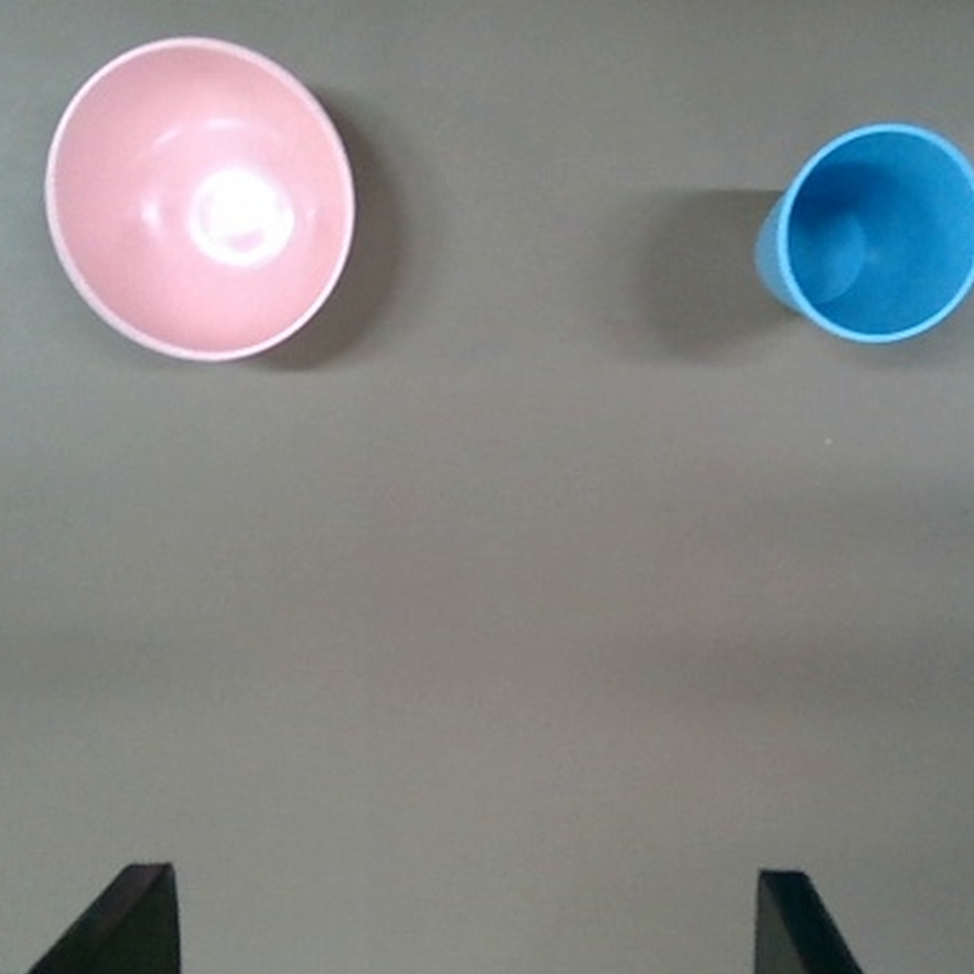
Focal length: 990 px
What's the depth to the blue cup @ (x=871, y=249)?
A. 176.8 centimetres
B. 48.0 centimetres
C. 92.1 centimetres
B.

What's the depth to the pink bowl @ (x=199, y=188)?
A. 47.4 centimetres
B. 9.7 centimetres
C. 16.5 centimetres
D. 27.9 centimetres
A.

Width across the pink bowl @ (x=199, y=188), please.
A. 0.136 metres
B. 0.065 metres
A.

